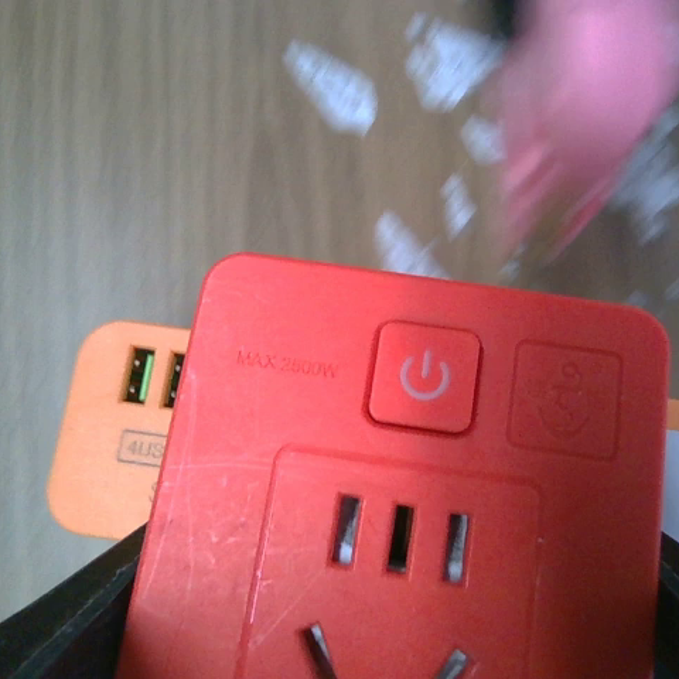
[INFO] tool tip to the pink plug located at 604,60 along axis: 56 mm
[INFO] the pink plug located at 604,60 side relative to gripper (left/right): right
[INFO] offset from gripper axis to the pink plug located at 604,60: 45 mm to the right, 74 mm up
